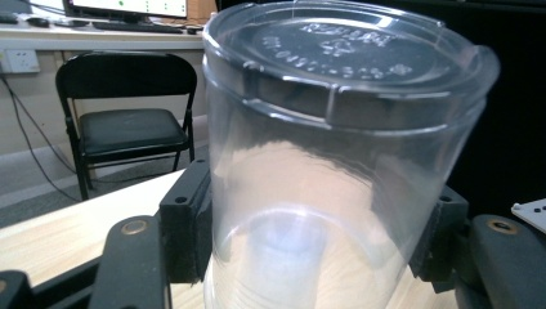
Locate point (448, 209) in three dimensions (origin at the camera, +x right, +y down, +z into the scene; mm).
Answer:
(46, 14, 72)

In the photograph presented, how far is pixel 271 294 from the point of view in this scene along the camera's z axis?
0.241 feet

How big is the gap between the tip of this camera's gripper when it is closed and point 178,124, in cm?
121.0

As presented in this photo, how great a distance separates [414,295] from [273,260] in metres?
0.37

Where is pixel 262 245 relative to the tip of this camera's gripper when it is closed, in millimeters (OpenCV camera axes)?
(-13, 16, -43)

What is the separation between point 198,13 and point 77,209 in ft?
5.90

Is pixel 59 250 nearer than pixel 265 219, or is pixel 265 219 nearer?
pixel 265 219

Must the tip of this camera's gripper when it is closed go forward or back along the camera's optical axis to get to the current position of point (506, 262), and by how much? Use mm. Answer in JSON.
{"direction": "back", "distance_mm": 56}

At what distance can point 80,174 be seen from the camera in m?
1.00

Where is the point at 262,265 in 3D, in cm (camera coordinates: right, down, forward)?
(-0.3, 2.9, 7.1)

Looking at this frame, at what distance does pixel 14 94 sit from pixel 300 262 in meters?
1.45

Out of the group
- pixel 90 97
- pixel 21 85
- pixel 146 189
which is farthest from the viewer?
pixel 21 85

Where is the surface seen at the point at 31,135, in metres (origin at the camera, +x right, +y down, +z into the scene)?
(-1.021, -0.078, 1.174)

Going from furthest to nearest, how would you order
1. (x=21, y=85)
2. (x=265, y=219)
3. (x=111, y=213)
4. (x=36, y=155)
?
(x=36, y=155)
(x=21, y=85)
(x=111, y=213)
(x=265, y=219)

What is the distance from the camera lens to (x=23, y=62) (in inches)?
41.66

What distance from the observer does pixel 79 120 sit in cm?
113.9

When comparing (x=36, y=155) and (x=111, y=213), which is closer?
(x=111, y=213)

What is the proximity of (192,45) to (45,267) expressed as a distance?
140.3cm

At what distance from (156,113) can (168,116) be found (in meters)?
0.05

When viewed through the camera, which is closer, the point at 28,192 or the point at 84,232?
the point at 84,232

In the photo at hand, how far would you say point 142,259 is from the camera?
0.190ft

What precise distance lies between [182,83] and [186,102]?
1.843 ft

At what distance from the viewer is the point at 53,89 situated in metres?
1.16

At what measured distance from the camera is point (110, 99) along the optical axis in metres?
1.31

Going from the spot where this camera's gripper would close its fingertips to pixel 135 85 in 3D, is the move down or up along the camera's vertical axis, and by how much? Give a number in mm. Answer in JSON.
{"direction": "up", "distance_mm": 244}

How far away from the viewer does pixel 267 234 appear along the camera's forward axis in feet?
0.22

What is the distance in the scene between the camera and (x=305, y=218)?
0.06 metres
